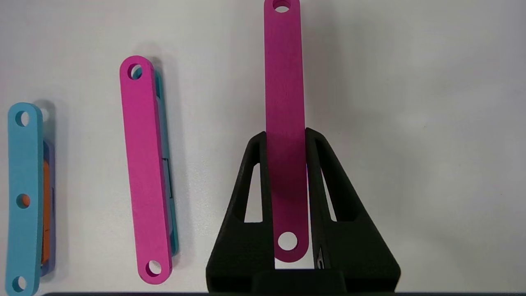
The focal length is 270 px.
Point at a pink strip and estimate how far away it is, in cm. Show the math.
Location: (137, 89)
Endpoints: (128, 171), (162, 168)
Apparent size = √((162 − 128)² + (171 − 168)²) = 34 px
Real size ≈ 2.0 cm
Distance = focal length × real size / apparent size = 270 × 2.0 / 34 = 15.9 cm
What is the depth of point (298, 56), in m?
0.128
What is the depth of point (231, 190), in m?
0.157
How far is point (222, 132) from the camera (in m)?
0.157
